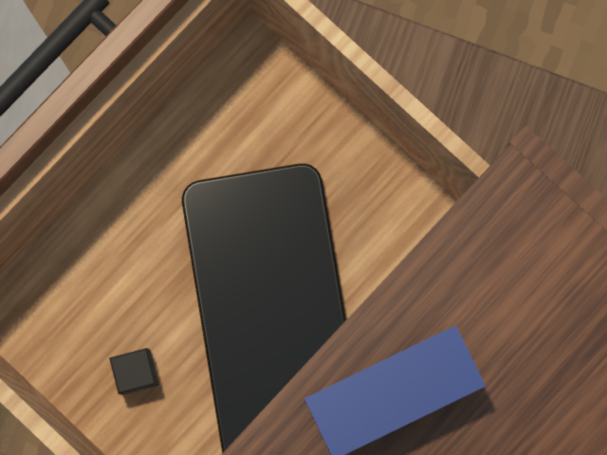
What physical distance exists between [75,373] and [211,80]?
0.174m

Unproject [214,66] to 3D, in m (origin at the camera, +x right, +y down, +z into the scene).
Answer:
(-0.048, -0.087, 0.964)

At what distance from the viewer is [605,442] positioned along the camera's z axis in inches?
31.86

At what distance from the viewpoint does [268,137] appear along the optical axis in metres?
0.959

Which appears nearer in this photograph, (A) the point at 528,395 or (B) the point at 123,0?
(A) the point at 528,395

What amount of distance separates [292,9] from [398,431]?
215mm

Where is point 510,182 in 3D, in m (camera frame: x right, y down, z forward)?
(0.096, -0.021, 0.823)

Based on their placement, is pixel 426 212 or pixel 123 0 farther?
pixel 123 0

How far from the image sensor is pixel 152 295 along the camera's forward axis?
3.115 feet

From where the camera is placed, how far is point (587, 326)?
2.675 feet

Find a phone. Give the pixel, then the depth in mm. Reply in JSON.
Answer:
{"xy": [261, 283], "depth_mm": 942}

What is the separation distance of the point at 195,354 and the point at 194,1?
0.635 ft

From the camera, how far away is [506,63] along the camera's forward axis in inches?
43.89

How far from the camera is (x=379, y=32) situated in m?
1.117

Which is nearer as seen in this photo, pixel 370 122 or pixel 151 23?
pixel 151 23

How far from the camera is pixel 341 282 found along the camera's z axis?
3.117 ft

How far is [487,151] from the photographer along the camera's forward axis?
110.8 cm

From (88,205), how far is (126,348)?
0.261 feet
